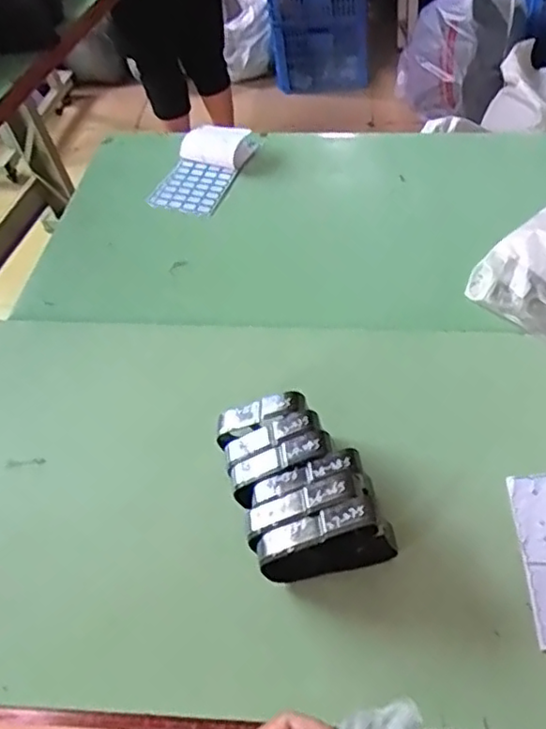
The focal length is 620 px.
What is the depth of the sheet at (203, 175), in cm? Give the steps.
Edge pixels: (235, 127), (179, 212)
Real span ≈ 19.8 cm
Span in the image = √((235 − 179)² + (212 − 127)²) = 102 px
Depth = focal length × real span ÷ span in the image = 620 × 19.8 ÷ 102 = 120.4 cm
